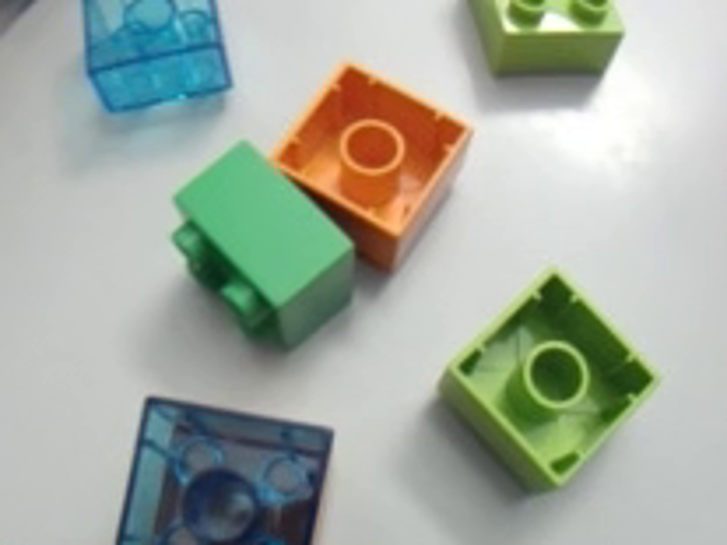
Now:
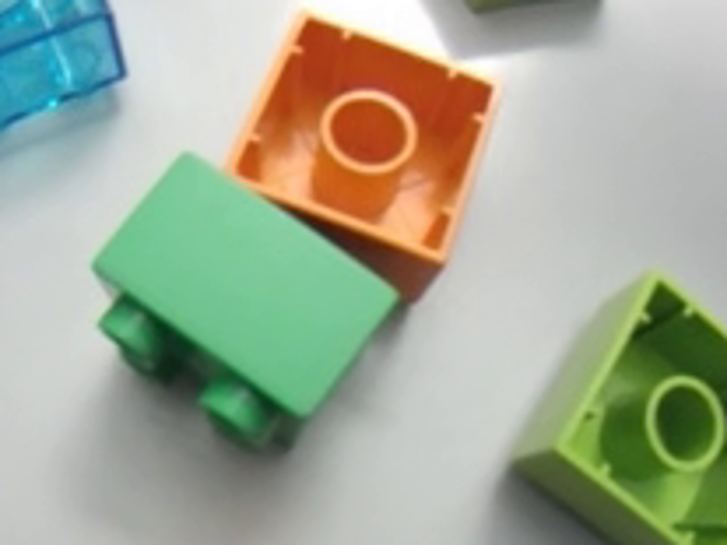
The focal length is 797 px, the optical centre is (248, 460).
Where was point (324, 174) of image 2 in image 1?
[345, 173]
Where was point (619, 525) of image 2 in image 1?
[503, 446]
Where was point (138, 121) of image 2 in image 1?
[234, 119]
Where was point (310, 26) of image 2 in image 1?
[348, 72]
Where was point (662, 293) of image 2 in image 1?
[555, 282]
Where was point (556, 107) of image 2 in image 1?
[547, 156]
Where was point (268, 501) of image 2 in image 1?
[267, 385]
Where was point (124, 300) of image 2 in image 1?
[189, 223]
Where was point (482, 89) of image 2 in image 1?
[457, 129]
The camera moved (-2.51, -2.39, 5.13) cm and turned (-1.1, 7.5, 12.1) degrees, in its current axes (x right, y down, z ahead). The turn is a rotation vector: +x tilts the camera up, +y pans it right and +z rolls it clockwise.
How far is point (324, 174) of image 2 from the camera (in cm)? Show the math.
In image 1: (345, 173)
Lens distortion: too large to triangulate
Depth by eye ≈ 10.6 cm
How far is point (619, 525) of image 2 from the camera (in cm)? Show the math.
In image 1: (503, 446)
Lens distortion: too large to triangulate
Depth by eye ≈ 10.6 cm
